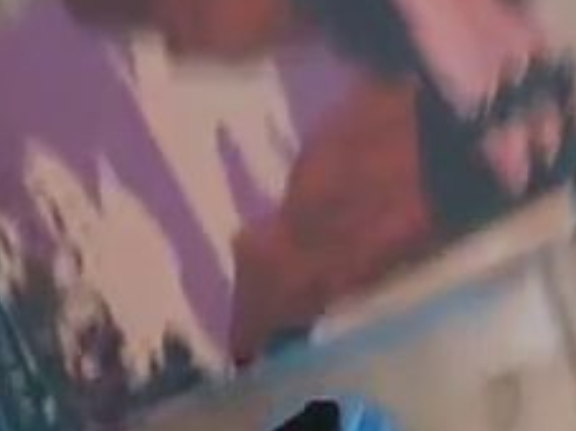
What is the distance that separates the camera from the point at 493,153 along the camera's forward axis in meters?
0.301

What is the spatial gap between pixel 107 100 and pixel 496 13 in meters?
0.147

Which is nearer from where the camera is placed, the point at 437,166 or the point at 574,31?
the point at 437,166

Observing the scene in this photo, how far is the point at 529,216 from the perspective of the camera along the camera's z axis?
11.68 inches

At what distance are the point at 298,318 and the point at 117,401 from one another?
0.071m

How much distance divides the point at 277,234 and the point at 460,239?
0.067 metres

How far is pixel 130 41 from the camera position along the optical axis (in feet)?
1.061

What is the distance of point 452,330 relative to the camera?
329 mm

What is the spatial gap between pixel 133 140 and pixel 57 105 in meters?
0.031

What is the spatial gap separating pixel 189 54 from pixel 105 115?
3.8cm

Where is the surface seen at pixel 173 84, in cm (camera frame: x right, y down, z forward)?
(-4.1, -4.8, 32.0)

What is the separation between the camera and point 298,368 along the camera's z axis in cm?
33.3

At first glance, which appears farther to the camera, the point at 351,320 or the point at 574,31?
the point at 574,31

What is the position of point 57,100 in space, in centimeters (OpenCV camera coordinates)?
(-8.3, -4.2, 32.3)

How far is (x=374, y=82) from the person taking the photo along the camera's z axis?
31.1cm

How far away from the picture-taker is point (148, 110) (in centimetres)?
31.9

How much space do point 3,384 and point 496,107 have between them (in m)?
0.205

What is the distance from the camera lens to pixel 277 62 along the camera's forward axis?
1.038 ft

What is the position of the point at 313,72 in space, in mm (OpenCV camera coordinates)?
(11, -53, 314)

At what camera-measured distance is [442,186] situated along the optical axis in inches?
11.86
